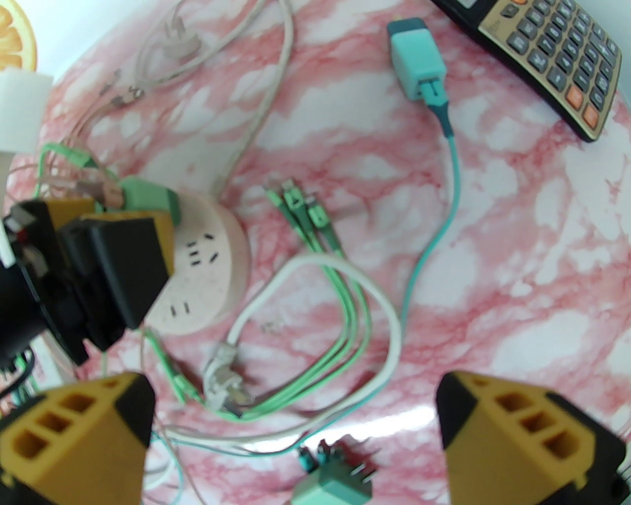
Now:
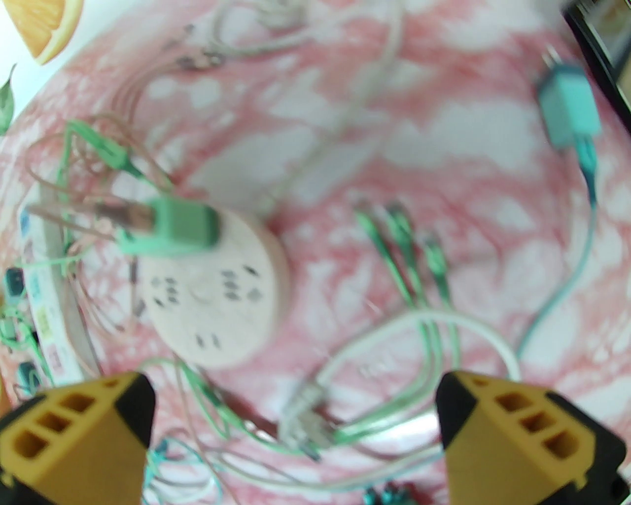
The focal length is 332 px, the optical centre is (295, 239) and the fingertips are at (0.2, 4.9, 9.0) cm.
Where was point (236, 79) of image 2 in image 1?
[151, 108]
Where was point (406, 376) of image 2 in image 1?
[304, 329]
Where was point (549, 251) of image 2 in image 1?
[422, 193]
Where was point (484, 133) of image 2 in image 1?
[340, 106]
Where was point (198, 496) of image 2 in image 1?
[162, 479]
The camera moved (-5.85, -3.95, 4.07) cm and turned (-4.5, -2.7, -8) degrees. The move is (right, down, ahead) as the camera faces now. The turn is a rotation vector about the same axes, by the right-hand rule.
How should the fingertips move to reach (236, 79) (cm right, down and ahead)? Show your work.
Match in image 1: (151, 108)
Lens distortion: too large to triangulate
Depth ~ 22.3 cm
Right of the camera ~ -4.4 cm
Down from the camera ~ -12.0 cm
From the fingertips = (right, down, depth) - fingertips = (-4.4, -12.0, 22.3) - (0.2, 4.9, 9.0) = (-4.6, -16.9, 13.3) cm
Between the fingers? no
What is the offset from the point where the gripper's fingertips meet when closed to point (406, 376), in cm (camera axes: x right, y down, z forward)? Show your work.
Match in image 1: (304, 329)
Lens distortion: too large to triangulate
Depth ~ 17.8 cm
Right of the camera ~ 6.7 cm
Down from the camera ~ 8.3 cm
From the fingertips = (right, down, depth) - fingertips = (6.7, 8.3, 17.8) - (0.2, 4.9, 9.0) = (6.5, 3.4, 8.8) cm
Between the fingers? no
